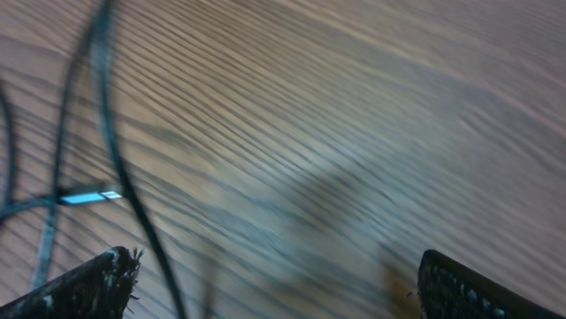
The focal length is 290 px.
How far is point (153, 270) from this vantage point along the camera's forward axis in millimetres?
141

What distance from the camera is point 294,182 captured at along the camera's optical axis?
0.142 meters

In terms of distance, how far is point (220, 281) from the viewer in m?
0.136

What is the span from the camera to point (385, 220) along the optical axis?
134 millimetres

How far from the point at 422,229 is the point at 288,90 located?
0.094 meters

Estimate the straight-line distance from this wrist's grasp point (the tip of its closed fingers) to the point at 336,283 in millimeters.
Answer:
49

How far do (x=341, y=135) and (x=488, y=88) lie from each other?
0.250 feet

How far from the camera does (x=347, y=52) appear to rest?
15.4cm

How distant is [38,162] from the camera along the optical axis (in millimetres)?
162

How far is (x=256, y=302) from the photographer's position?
5.21 inches

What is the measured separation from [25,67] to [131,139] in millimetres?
92

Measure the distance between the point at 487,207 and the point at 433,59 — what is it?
0.253 ft

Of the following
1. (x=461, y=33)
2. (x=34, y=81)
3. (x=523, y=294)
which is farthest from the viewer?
(x=34, y=81)

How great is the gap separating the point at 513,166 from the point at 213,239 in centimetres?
14.6

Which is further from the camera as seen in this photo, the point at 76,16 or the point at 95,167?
the point at 76,16

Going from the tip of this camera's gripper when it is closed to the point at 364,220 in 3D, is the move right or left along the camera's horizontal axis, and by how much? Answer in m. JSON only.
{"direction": "right", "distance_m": 0.040}

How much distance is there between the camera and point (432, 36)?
0.150 meters

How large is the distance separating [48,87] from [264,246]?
0.162 meters

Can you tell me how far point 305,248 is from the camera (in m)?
0.135

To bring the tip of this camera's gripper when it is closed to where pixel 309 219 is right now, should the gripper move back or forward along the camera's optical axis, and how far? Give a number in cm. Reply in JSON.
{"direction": "forward", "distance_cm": 4.3}

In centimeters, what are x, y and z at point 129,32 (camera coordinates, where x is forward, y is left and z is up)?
(17.4, 9.2, 7.7)

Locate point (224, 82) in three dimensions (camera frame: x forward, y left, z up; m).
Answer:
(0.159, 0.031, 0.041)

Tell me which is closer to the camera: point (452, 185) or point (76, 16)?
point (452, 185)

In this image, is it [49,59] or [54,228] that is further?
[49,59]

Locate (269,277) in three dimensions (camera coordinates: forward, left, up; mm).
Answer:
(134, 5, -56)

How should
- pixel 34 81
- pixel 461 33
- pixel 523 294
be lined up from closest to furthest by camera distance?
pixel 523 294
pixel 461 33
pixel 34 81

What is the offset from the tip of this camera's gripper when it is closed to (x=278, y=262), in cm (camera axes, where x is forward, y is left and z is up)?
(4.0, 0.1, -1.4)
